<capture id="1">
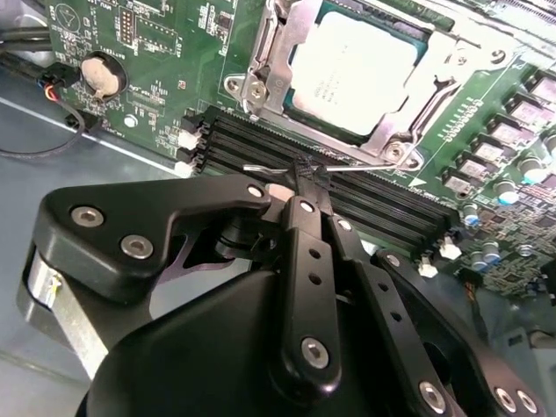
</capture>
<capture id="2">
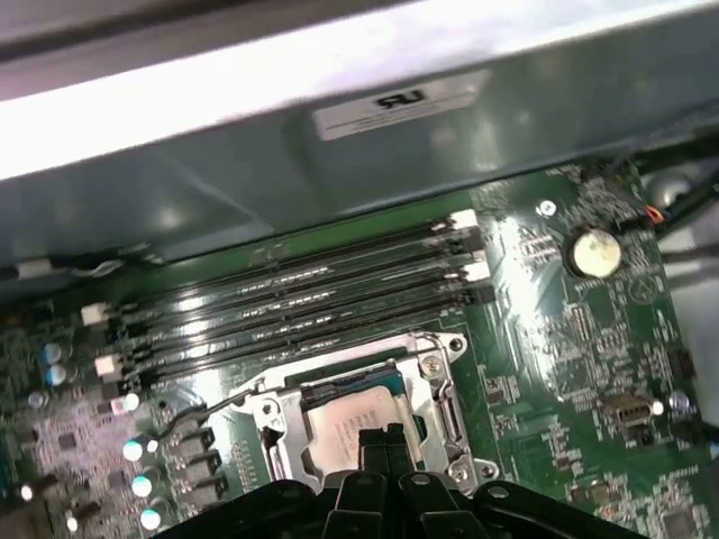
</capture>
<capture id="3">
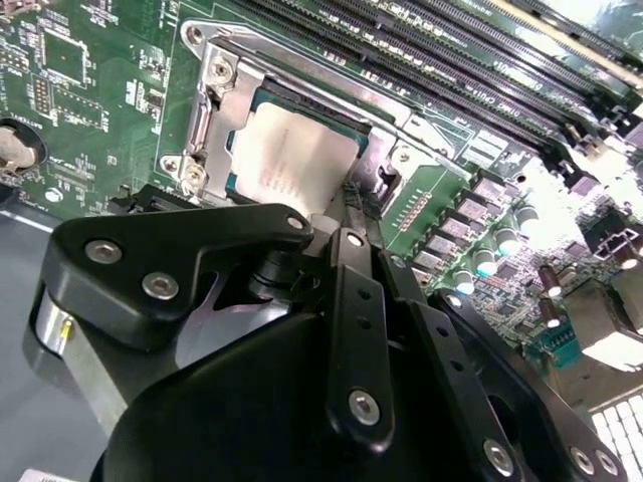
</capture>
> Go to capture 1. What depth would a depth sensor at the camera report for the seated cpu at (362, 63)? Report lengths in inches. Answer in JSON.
{"answer_in": 5.4}
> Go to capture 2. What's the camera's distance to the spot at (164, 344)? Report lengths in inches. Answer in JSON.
{"answer_in": 7.3}
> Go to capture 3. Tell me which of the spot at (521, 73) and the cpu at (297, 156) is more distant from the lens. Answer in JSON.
{"answer": "cpu at (297, 156)"}
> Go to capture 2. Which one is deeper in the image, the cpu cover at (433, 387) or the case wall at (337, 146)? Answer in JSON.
{"answer": "cpu cover"}
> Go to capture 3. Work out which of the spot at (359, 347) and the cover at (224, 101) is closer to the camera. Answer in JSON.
{"answer": "spot at (359, 347)"}
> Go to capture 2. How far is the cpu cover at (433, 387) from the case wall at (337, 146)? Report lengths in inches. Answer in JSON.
{"answer_in": 4.8}
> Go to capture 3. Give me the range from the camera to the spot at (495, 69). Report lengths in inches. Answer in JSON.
{"answer_in": 4.8}
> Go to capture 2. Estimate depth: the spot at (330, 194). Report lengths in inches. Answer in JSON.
{"answer_in": 5.7}
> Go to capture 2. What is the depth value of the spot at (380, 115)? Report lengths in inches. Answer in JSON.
{"answer_in": 3.2}
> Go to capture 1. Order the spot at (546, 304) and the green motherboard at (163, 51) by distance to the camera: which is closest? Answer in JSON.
{"answer": "green motherboard at (163, 51)"}
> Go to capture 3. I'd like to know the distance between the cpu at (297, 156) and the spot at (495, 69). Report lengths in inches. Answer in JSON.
{"answer_in": 2.8}
